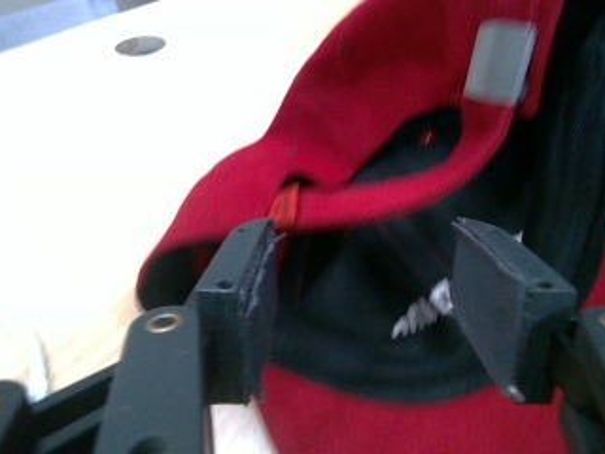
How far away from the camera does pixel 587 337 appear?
0.060m

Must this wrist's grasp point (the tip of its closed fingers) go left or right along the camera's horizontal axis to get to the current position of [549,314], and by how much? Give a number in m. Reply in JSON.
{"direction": "right", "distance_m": 0.028}

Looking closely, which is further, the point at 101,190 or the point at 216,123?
the point at 216,123

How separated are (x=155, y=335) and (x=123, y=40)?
0.434 m

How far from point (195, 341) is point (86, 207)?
236 mm

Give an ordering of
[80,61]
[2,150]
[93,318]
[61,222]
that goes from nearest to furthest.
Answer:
[93,318] → [61,222] → [2,150] → [80,61]

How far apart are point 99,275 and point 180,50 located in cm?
25.9

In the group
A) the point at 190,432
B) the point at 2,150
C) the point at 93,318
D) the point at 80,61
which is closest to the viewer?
the point at 190,432

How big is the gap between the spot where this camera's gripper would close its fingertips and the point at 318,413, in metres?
0.091

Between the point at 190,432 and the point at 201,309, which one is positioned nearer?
the point at 190,432

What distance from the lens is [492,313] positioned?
0.081 meters

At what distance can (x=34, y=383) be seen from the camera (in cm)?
18.6

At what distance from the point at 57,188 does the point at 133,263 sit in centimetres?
9.2

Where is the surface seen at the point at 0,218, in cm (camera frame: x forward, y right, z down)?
(26.0, -18.5, -0.5)

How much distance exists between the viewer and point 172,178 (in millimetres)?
277

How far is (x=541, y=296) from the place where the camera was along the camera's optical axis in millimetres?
68

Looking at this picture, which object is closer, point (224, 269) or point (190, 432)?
point (190, 432)

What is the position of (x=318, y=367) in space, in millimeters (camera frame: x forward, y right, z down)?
(174, 7, 60)

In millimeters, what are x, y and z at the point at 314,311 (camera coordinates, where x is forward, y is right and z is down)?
(192, 6, 39)

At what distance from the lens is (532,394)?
7.4 centimetres

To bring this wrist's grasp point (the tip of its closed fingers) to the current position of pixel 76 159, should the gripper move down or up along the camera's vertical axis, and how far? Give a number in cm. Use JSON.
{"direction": "up", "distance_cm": 4.9}

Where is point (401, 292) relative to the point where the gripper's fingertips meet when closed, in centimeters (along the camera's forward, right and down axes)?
(8.0, 3.2, 2.9)

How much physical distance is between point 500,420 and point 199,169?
0.226m

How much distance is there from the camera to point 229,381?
0.073 m

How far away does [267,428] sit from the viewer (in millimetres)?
168

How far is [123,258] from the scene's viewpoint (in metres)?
0.235
